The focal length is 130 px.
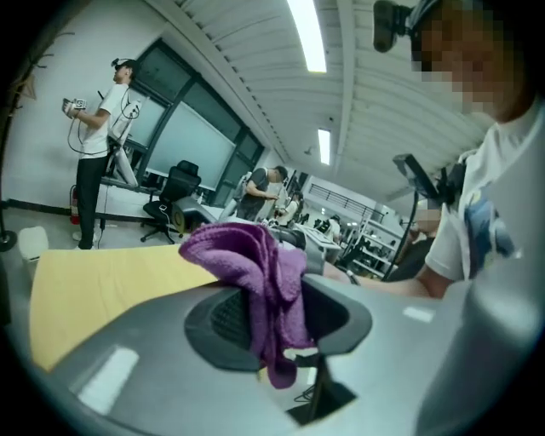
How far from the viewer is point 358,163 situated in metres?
2.498

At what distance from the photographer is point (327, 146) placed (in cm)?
200.4

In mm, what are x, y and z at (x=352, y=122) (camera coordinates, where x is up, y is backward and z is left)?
(1425, -1559, -1270)

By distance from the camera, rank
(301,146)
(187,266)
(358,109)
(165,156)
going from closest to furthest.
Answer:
(187,266) < (358,109) < (165,156) < (301,146)

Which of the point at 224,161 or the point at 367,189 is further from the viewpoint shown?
the point at 367,189

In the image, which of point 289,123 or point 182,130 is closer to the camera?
point 182,130

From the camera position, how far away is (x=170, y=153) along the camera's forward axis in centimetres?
167.7

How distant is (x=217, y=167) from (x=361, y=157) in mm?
3118

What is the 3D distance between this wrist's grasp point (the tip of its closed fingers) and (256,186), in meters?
1.480

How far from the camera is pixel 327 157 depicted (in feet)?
7.783

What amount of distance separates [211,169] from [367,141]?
3.086m

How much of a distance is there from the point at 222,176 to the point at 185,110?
1.585 meters

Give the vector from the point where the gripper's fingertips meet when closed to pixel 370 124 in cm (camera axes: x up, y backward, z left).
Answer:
(137.4, -129.1, -147.0)

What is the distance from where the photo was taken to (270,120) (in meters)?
2.569

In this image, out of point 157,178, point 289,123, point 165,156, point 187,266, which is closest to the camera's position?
point 187,266

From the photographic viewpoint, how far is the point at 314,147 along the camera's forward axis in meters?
2.891

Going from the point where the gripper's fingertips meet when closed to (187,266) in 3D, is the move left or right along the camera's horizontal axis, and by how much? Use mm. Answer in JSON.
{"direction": "left", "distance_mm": 343}

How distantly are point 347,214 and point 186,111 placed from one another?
625.3 centimetres

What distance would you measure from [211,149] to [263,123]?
1.321 meters

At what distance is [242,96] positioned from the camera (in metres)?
1.823

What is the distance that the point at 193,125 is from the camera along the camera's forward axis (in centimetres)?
176.7

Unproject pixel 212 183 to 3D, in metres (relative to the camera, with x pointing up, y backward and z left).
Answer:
(0.672, -2.724, 1.345)

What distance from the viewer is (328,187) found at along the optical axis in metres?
5.359

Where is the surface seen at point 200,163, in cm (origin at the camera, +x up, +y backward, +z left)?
(97.3, -225.9, 140.7)

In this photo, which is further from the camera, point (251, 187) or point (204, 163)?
point (204, 163)

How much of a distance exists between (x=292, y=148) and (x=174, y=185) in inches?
123.22

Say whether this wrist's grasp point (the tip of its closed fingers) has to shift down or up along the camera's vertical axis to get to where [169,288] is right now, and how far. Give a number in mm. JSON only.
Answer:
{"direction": "down", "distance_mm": 183}
